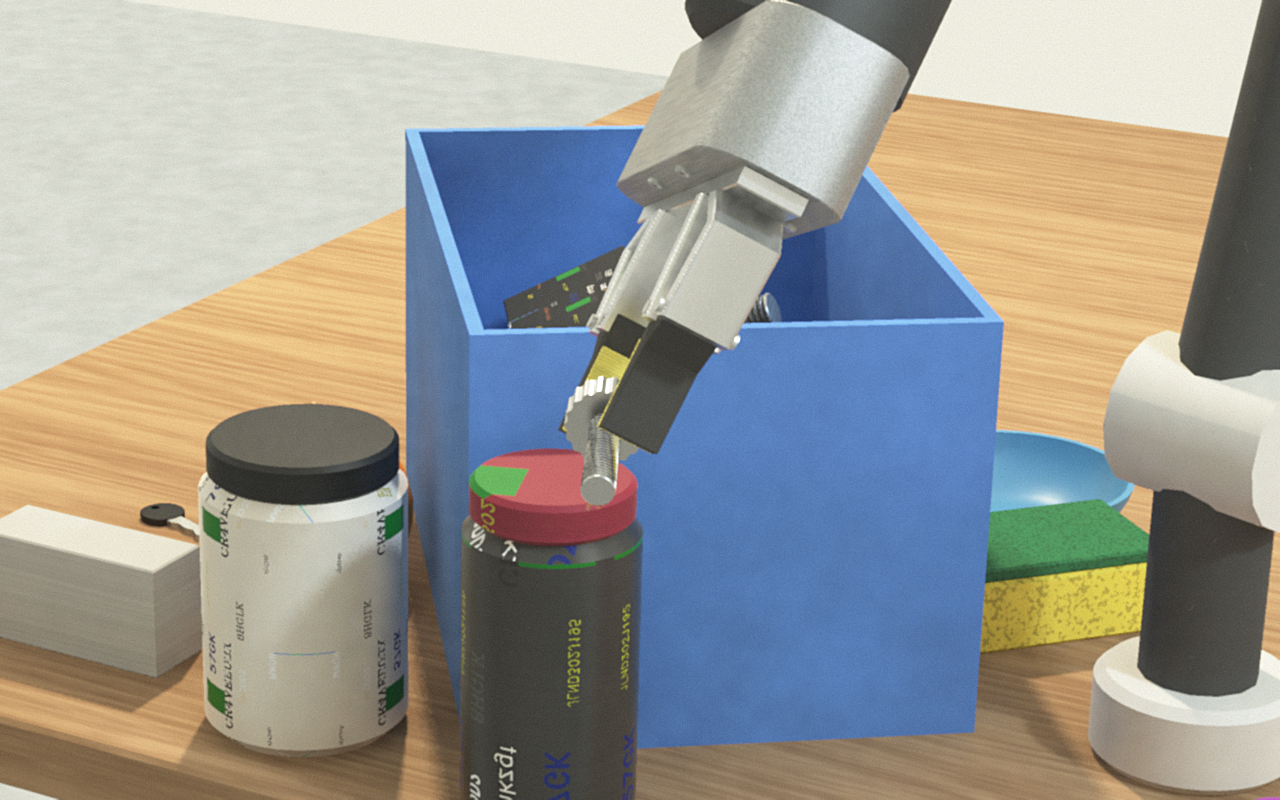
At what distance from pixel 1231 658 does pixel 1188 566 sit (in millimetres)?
41

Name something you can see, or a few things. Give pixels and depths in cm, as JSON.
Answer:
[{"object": "sponge", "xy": [1062, 575], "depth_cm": 118.6}, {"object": "block", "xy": [99, 591], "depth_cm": 114.3}]

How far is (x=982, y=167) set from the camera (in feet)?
6.327

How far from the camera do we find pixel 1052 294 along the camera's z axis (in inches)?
65.41

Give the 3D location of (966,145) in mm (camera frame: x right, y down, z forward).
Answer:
(228, -178, 1983)

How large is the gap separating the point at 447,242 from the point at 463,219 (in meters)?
0.184

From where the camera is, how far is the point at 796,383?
1055 mm

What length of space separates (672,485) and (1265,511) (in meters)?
0.217

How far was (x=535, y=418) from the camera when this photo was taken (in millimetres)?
1044

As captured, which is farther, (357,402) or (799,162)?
(357,402)

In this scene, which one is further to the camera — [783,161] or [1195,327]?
[1195,327]

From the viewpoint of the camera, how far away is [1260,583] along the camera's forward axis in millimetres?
1065

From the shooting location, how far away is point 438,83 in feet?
19.837

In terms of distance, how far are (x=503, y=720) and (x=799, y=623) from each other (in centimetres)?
14.5

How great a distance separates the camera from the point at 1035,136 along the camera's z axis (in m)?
2.012

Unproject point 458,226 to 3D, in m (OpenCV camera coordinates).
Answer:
(-0.084, -0.081, 1.321)

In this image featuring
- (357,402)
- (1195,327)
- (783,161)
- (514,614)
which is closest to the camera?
(783,161)

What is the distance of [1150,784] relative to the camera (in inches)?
42.36
